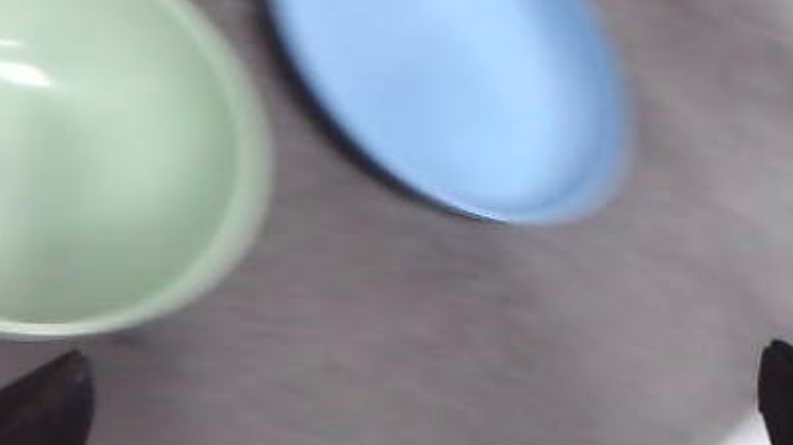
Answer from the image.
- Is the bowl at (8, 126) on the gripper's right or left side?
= left
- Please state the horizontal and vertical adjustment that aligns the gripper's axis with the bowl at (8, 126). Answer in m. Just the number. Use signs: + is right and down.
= [-0.147, +0.029]
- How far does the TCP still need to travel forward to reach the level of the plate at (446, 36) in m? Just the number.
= 0.347
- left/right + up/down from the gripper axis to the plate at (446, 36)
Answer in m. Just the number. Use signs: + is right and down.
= [+0.007, +0.033]
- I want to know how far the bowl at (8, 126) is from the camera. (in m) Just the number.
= 0.315
